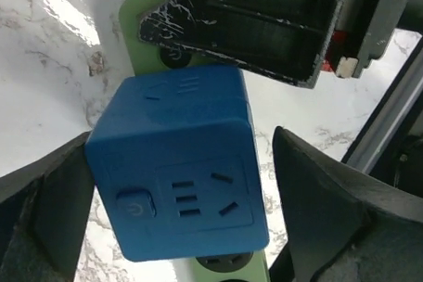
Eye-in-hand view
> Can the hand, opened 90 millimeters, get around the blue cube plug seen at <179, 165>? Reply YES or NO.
YES.
